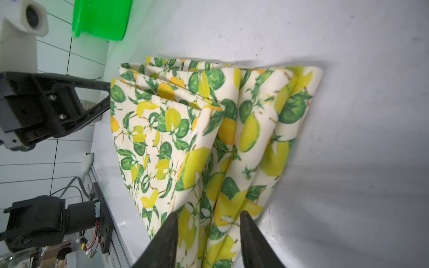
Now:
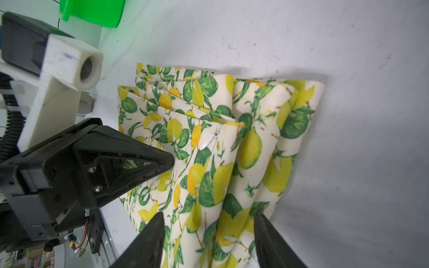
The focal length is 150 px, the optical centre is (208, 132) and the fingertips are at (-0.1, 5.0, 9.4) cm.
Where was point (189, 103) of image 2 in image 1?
[193, 94]
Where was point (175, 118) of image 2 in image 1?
[173, 108]
